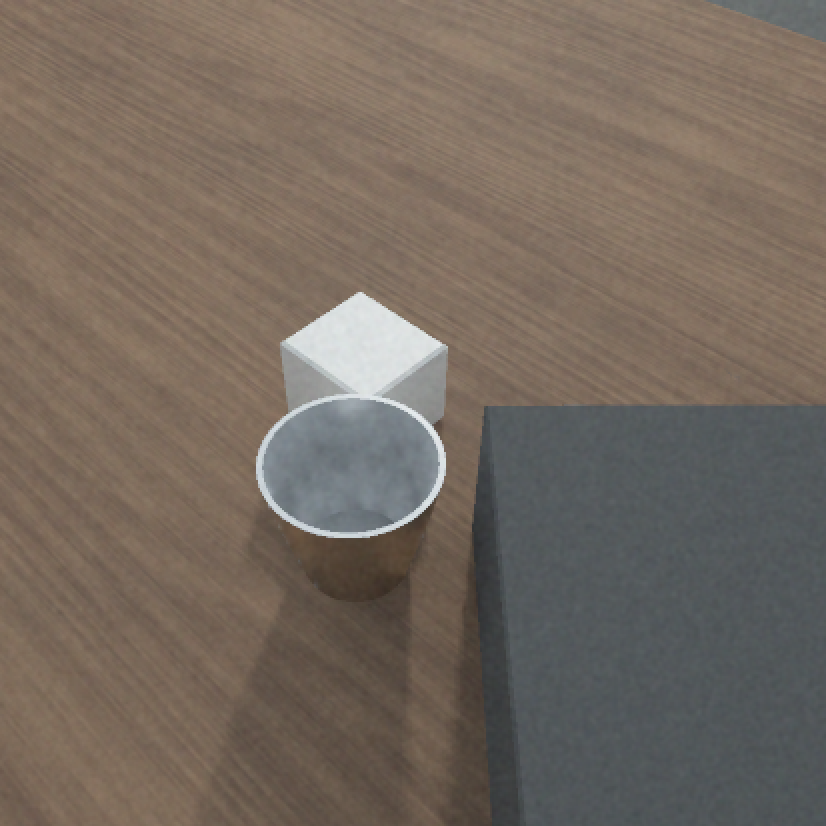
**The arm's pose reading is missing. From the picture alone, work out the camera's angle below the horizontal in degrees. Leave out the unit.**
46

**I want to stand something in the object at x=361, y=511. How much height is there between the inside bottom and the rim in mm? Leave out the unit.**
38

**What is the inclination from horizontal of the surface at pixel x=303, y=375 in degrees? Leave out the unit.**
89

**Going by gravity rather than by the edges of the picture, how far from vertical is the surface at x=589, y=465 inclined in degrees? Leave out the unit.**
90

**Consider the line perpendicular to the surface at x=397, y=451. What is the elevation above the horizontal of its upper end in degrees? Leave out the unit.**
11

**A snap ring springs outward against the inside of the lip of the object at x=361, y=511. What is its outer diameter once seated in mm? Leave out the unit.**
45

